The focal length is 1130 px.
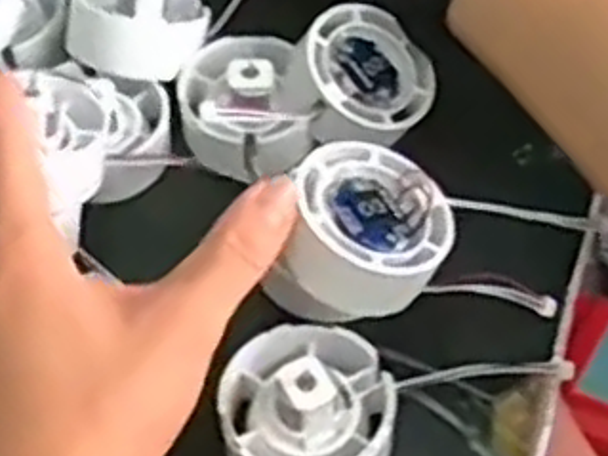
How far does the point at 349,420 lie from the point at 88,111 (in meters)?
0.144

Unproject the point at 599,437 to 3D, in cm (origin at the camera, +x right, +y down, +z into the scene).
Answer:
(25.8, 18.3, 98.9)

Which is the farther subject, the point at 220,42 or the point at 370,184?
the point at 220,42

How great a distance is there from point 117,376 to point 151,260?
14.2 centimetres

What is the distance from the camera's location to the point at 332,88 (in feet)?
1.368

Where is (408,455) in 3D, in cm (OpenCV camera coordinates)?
(3.4, 7.3, 36.9)

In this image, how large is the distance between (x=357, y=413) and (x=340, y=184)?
0.074m

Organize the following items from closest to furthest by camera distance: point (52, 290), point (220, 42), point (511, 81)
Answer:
point (52, 290)
point (511, 81)
point (220, 42)

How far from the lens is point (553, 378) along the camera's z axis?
0.377 m

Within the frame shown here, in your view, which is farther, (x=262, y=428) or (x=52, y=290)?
(x=262, y=428)

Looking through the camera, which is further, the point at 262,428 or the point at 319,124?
the point at 319,124

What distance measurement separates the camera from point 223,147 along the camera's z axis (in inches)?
17.21

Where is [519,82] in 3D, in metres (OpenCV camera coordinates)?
(0.076, -0.051, 0.395)

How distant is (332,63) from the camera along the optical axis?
42.6 centimetres

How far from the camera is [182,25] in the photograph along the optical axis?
446mm

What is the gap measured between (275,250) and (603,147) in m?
0.117

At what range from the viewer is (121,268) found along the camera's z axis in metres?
0.450

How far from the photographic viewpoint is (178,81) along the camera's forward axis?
43.8 cm

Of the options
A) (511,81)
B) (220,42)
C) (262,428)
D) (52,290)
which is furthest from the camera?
(220,42)

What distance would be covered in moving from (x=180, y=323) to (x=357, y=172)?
8.4 cm

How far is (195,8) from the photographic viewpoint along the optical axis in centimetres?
45.8

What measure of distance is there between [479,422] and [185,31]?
19.0 centimetres

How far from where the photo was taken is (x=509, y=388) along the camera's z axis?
0.380m
